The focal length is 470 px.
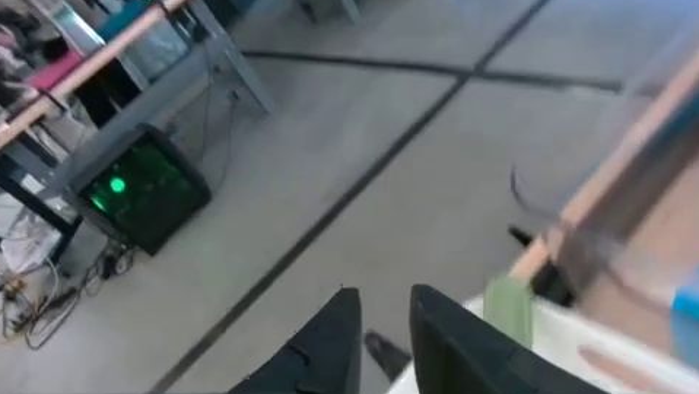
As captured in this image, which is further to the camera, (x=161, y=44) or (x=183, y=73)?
(x=161, y=44)

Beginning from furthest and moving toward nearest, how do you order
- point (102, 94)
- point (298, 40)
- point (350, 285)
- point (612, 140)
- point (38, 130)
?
point (298, 40) → point (102, 94) → point (38, 130) → point (350, 285) → point (612, 140)

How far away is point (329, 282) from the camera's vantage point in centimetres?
168.0

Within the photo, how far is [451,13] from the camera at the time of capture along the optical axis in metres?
2.705

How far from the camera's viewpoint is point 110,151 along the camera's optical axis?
2.350 meters

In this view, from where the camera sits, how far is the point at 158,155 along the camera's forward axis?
2448 mm

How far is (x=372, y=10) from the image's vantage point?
11.025 ft

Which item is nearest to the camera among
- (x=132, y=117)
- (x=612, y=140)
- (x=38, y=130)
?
(x=612, y=140)

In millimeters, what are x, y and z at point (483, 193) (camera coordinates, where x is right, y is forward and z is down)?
(452, 1603, -10)

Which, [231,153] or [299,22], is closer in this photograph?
[231,153]

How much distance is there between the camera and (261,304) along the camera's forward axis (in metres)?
1.780

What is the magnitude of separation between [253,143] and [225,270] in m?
1.002

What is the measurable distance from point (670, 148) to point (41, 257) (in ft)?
10.803

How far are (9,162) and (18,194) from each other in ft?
0.669

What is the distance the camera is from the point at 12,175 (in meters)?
2.798

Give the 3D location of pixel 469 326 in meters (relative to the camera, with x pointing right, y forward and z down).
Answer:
(0.021, 0.081, 0.023)

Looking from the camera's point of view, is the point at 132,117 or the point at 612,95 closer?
the point at 612,95

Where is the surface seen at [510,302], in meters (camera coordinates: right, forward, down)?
(0.062, 0.182, 0.041)

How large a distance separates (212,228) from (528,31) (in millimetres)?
1762

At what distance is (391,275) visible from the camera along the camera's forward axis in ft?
5.110

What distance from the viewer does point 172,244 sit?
2.467m

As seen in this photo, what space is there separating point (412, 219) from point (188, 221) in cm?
139.7

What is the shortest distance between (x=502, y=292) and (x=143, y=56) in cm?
364.0
